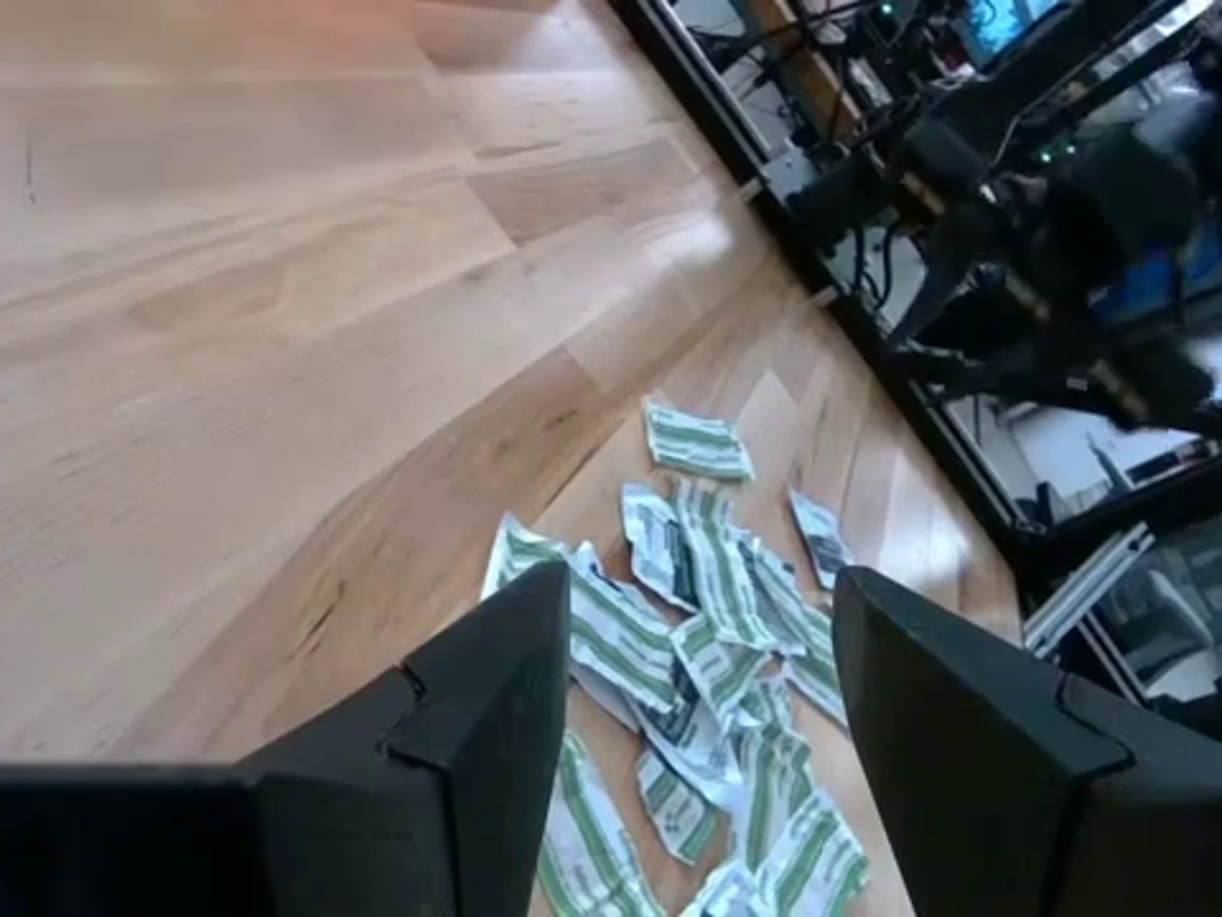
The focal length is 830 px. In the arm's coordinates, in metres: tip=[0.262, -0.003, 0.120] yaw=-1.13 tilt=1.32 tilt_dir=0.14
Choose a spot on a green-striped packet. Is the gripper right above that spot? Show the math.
Green-striped packet: pixel (594, 877)
Where the gripper would land: (228, 854)
Gap right in the image ≈ 0.098 m
Gap up in the image ≈ 0.022 m, ignoring height (the point only appears below the landing spot because of the viewpoint)
Image right, in the arm's axes = (cos(yaw), sin(yaw)) = (cos(-1.13), sin(-1.13)) = (0.427, -0.904)
Image up, in the arm's axes = (-sin(yaw), cos(yaw)) = (0.904, 0.427)
Move = gap right × image right + gap up × image up = 0.098 × (0.427, -0.904) + 0.022 × (0.904, 0.427) = (0.062, -0.079) m
Goal = tip + move = (0.262, -0.003) + (0.062, -0.079) = (0.324, -0.082) m
Length of the move = √(0.062² + (-0.079)²) = 0.100 m
Lined up (within 0.02 m)? 0.100 ≥ 0.02, so no
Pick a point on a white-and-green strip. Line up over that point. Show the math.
White-and-green strip: pixel (683, 816)
Where the gripper would land: (228, 854)
Gap right in the image ≈ 0.133 m
Gap up in the image ≈ 0.051 m
Image right, in the arm's axes = (cos(yaw), sin(yaw)) = (cos(-1.13), sin(-1.13)) = (0.427, -0.904)
Image up, in the arm's axes = (-sin(yaw), cos(yaw)) = (0.904, 0.427)
Move = gap right × image right + gap up × image up = 0.133 × (0.427, -0.904) + 0.051 × (0.904, 0.427) = (0.103, -0.098) m
Goal = tip + move = (0.262, -0.003) + (0.103, -0.098) = (0.365, -0.101) m
Length of the move = √(0.103² + (-0.098)²) = 0.142 m
Already lined up (within 0.02 m)? 0.142 ≥ 0.02, so no
